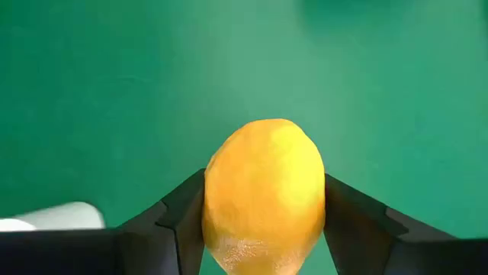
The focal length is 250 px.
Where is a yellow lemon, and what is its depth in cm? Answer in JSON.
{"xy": [263, 220], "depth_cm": 7.5}
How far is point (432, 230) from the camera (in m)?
0.061
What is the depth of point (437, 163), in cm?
24.6
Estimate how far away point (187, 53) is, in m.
0.252
